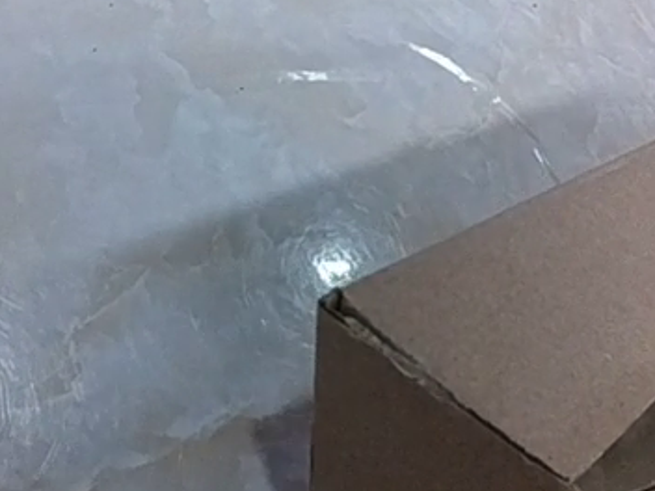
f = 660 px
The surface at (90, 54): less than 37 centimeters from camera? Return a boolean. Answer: True
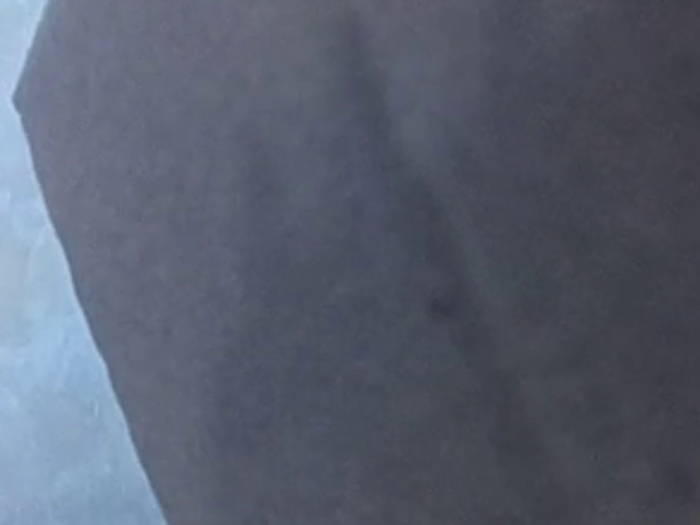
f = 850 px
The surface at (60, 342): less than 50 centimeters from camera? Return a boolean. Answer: True
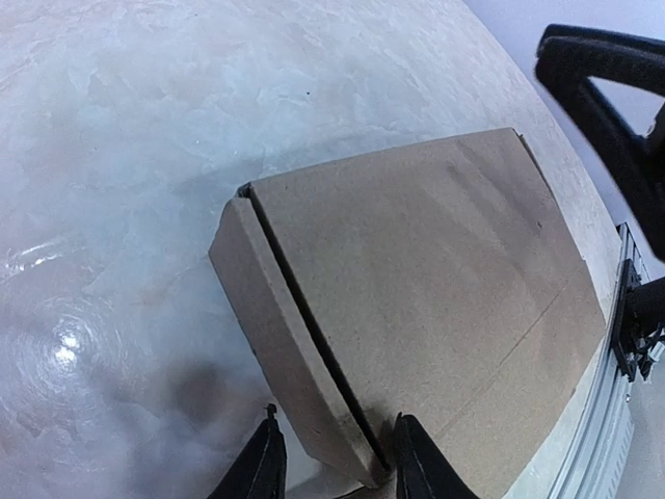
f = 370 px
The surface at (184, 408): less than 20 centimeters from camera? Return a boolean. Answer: True
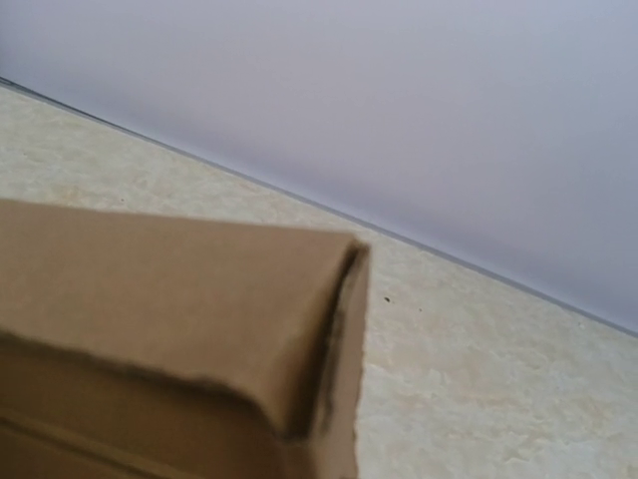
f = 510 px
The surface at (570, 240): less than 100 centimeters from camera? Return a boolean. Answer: True
